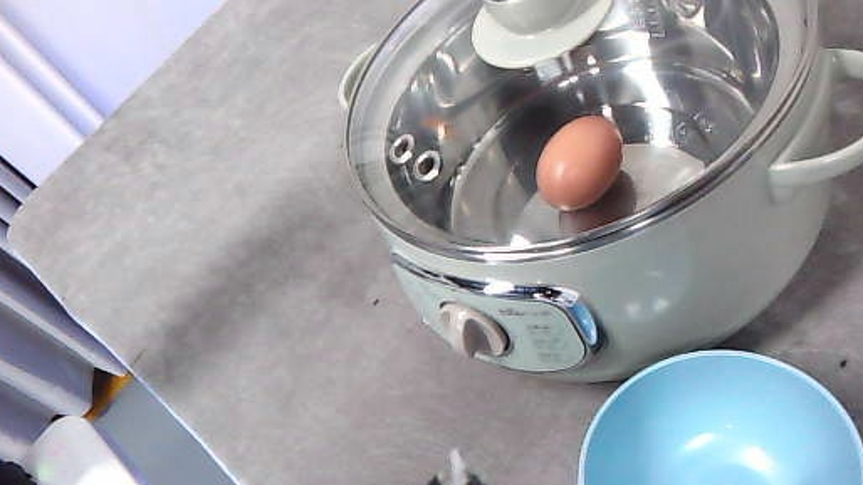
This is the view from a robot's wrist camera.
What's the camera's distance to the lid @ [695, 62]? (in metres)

Approximately 0.441m.

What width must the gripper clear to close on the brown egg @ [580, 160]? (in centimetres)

Something like 4.3cm.

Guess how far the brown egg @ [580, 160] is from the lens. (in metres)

I'd say 0.416m.

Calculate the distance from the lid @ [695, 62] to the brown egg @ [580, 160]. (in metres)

Close to 0.097m.

